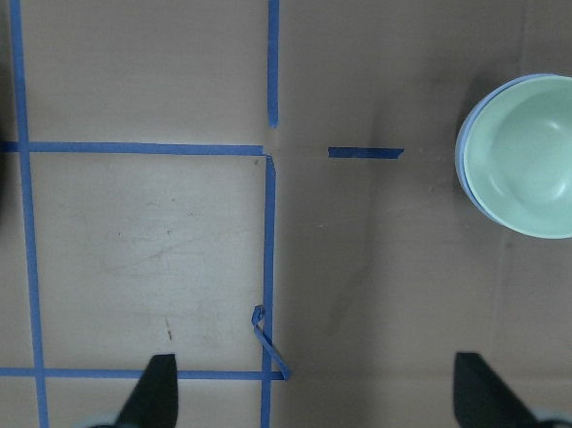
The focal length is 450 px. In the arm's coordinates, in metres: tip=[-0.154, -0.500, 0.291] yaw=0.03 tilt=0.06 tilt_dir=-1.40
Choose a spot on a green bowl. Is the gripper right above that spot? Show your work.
Green bowl: at (539, 165)
Going straight down, the gripper lands at: (292, 205)
Error right in the image ≈ 0.240 m
Error up in the image ≈ 0.039 m
Image right, in the arm's axes = (cos(yaw), sin(yaw)) = (cos(0.03), sin(0.03)) = (1.000, 0.030)
Image up, in the arm's axes = (-sin(yaw), cos(yaw)) = (-0.030, 1.000)
Move = error right × image right + error up × image up = 0.240 × (1.000, 0.030) + 0.039 × (-0.030, 1.000) = (0.239, 0.046) m
New position = tip + move = (-0.154, -0.500) + (0.239, 0.046) = (0.085, -0.454) m
Length of the move = √(0.239² + 0.046²) = 0.243 m
Lined up (within 0.02 m)? 0.243 ≥ 0.02, so no
